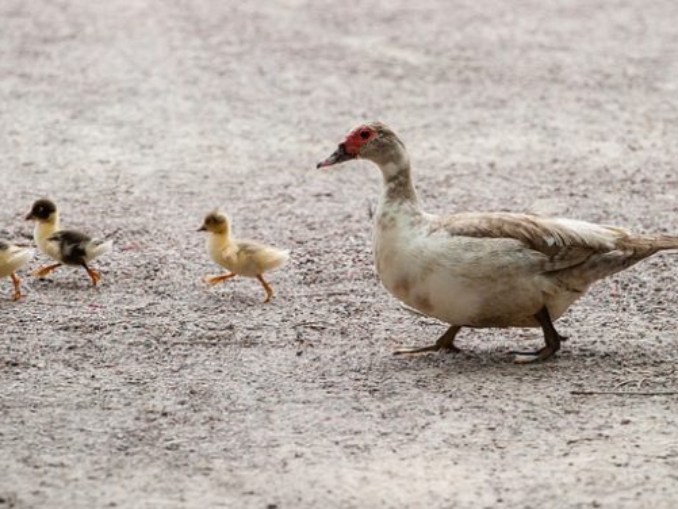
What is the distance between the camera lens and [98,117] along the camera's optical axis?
21.1 m

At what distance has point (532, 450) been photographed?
35.2 ft

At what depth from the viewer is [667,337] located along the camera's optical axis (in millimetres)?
13301

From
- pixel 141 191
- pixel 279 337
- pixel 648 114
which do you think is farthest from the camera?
pixel 648 114

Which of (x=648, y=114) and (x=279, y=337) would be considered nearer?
(x=279, y=337)

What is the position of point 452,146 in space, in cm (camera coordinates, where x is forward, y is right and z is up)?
(2010, 76, 72)

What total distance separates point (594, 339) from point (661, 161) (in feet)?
20.8

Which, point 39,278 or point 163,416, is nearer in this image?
point 163,416

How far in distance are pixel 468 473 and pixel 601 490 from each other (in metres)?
0.52

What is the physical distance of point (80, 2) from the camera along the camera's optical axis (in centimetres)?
2801

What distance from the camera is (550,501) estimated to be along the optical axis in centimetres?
994

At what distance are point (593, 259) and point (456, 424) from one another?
62.2 inches

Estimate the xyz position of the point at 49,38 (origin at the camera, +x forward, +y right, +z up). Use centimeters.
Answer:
(2532, -246, 183)

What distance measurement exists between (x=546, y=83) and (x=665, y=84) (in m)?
0.92

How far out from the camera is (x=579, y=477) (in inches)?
405

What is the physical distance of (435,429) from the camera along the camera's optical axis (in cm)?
1109

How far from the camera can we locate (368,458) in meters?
10.6

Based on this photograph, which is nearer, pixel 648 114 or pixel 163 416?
pixel 163 416

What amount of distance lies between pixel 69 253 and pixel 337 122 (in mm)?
6632

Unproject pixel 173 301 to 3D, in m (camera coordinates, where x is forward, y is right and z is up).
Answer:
(14.44, -0.80, -0.23)

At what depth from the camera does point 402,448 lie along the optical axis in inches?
424

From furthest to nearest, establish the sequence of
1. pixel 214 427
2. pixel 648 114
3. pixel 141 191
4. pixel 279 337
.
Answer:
pixel 648 114 > pixel 141 191 > pixel 279 337 > pixel 214 427

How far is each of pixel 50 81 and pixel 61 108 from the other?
1.37 meters
